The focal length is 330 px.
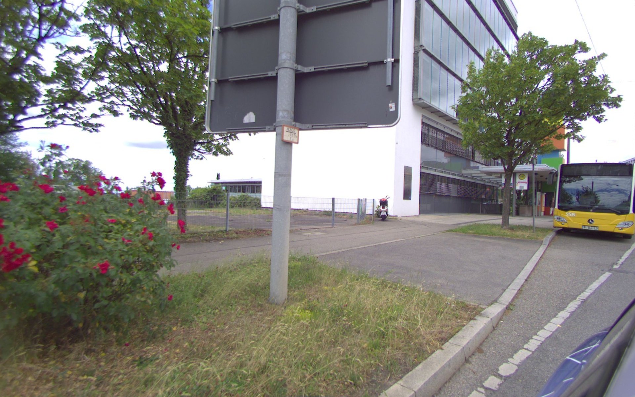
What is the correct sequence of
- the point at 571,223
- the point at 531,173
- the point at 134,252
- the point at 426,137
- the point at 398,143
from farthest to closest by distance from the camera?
the point at 531,173 > the point at 426,137 > the point at 398,143 > the point at 571,223 > the point at 134,252

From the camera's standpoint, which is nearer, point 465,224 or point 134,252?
point 134,252

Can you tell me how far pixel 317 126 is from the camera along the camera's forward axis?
4.17m

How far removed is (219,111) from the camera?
4.77 m

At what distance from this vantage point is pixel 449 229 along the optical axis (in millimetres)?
13048

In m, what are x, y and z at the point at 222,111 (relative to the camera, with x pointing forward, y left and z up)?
(4.75, 1.31, 1.15)

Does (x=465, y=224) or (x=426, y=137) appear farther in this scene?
(x=426, y=137)

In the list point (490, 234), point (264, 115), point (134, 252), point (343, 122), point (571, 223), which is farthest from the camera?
point (571, 223)

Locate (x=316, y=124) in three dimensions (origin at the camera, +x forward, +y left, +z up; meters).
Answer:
(4.16, -0.04, 0.86)

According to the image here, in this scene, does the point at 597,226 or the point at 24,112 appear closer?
the point at 24,112

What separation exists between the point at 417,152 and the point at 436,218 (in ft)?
16.3

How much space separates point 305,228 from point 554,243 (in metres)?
8.31

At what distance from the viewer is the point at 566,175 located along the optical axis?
13779 mm

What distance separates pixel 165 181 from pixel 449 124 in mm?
24975

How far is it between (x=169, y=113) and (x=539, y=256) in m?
10.5

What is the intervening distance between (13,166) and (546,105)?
32.7 meters

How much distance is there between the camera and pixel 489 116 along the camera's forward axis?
41.7 feet

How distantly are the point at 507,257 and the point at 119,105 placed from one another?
10.2 metres

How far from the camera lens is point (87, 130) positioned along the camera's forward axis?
7832mm

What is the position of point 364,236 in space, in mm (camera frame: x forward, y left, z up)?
(10499, -1627, -1287)

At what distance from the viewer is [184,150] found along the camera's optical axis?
9814 millimetres

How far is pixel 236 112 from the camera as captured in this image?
15.3 ft

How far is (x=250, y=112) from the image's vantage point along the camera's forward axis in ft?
15.1
